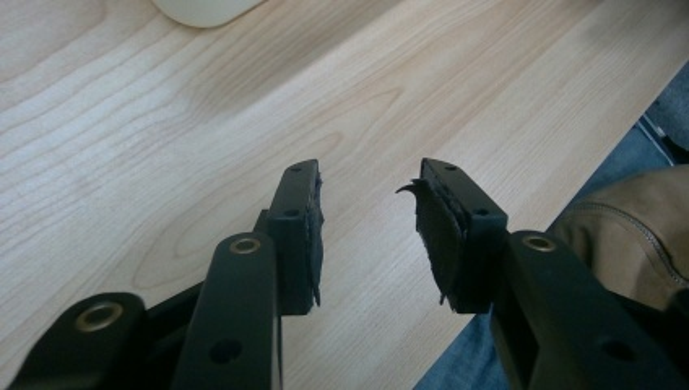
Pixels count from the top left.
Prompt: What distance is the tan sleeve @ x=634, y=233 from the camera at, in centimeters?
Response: The z-distance from the camera to the tan sleeve @ x=634, y=233 is 25.4 centimeters.

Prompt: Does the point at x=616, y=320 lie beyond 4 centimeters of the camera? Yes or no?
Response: Yes

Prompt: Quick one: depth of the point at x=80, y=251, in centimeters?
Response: The distance from the camera to the point at x=80, y=251 is 15.6 centimeters.

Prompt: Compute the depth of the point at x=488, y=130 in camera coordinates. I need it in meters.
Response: In this image, the depth of the point at x=488, y=130 is roughly 0.222 meters.

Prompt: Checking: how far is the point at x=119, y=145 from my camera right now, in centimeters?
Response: The point at x=119, y=145 has a depth from the camera of 16.8 centimeters.

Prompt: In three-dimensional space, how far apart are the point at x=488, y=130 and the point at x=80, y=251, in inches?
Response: Measured point to point, the point at x=488, y=130 and the point at x=80, y=251 are 9.0 inches apart.

